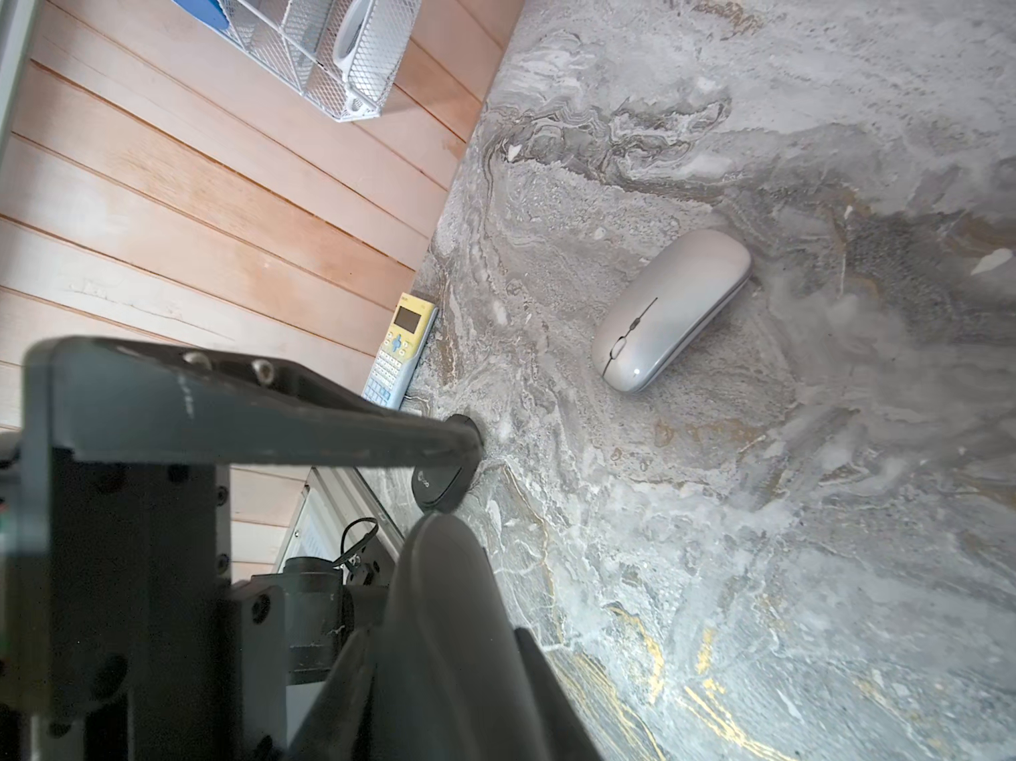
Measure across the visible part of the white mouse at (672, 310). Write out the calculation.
True span ≈ 5.5 cm
Opposite edges: (636, 276), (697, 335)
Apparent span = √((697 - 636)² + (335 - 276)²) = 85 px
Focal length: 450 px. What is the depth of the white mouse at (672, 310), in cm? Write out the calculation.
Depth = focal length × true span / apparent span = 450 × 5.5 / 85 = 29.1 cm
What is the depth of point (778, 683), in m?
0.216
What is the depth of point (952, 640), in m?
0.178
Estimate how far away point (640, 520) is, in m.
0.287
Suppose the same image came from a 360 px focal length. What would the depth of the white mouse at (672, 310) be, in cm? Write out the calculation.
Depth = focal length × true span / apparent span = 360 × 5.5 / 85 = 23.3 cm
